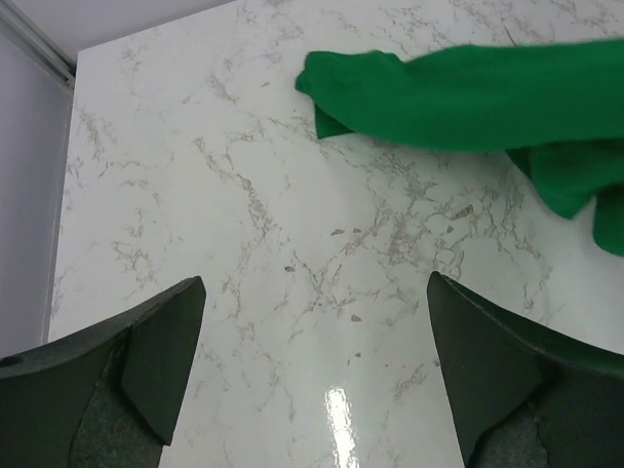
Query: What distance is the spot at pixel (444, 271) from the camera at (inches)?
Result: 15 in
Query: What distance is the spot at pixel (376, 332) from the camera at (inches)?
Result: 15 in
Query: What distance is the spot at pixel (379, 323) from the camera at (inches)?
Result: 15 in
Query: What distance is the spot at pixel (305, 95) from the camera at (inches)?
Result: 19 in
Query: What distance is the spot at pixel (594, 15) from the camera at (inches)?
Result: 17 in
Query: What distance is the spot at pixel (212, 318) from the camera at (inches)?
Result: 16 in
